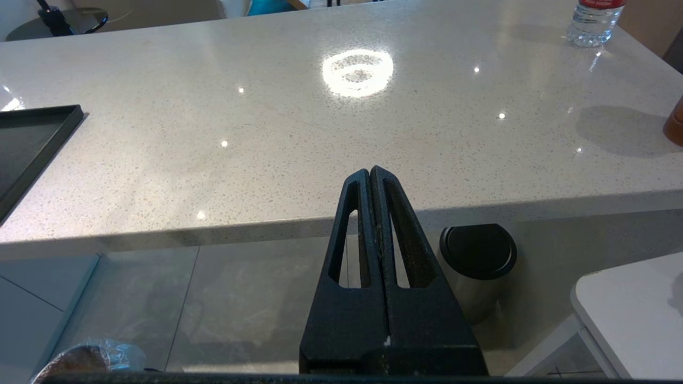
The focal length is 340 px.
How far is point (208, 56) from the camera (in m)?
0.66
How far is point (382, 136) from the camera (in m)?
0.46
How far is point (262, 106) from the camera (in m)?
0.53
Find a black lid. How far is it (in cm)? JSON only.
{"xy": [477, 247], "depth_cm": 92.2}
